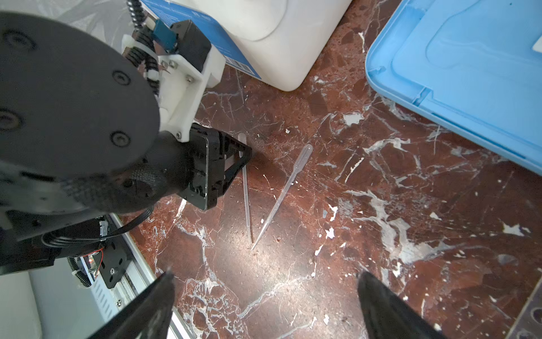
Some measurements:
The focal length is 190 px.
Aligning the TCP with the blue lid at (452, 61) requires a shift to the right.
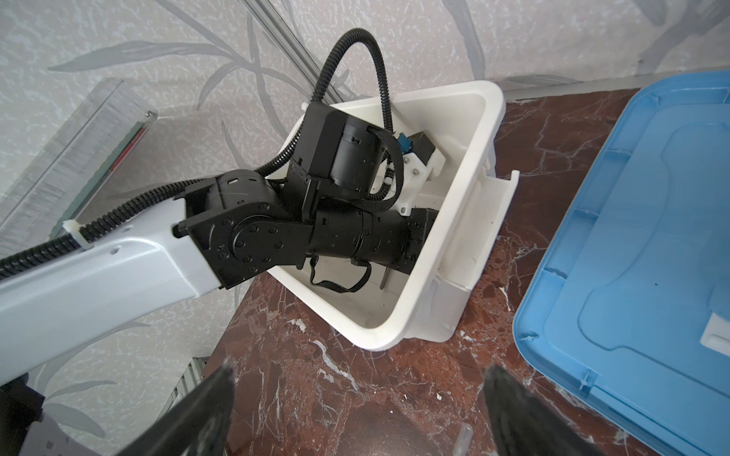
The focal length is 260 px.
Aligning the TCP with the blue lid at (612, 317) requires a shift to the right.
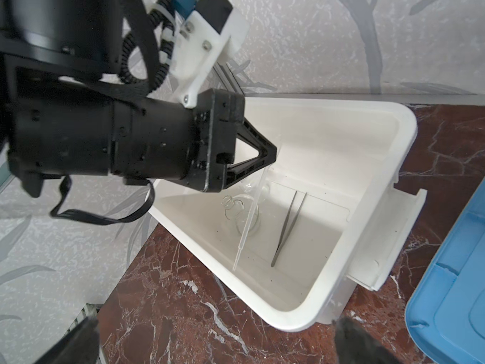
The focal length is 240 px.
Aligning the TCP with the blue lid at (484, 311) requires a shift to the right.
